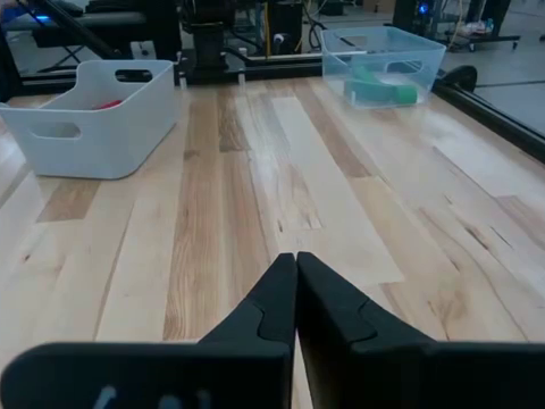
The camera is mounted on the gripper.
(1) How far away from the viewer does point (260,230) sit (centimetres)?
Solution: 32.6
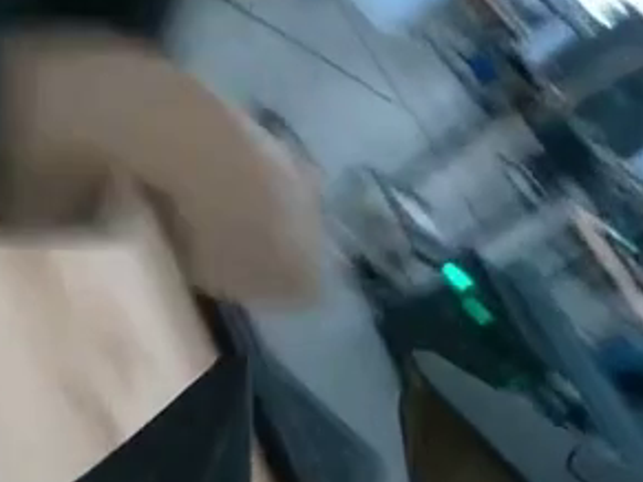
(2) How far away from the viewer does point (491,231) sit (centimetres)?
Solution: 343.5
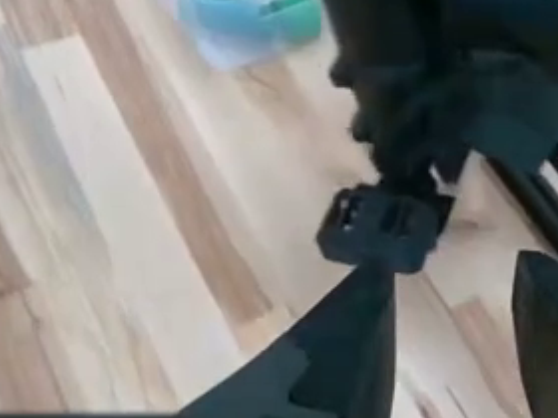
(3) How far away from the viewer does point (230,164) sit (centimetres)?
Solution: 47.2
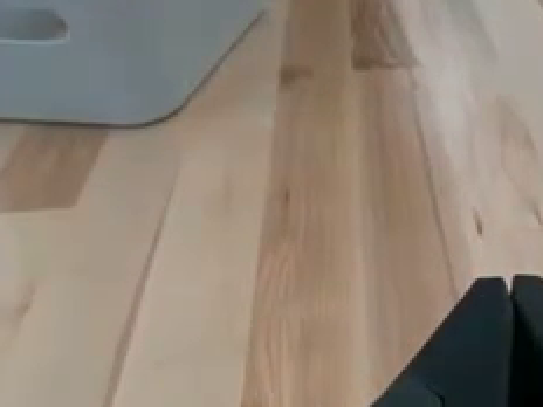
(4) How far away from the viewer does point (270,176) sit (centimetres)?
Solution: 37.2
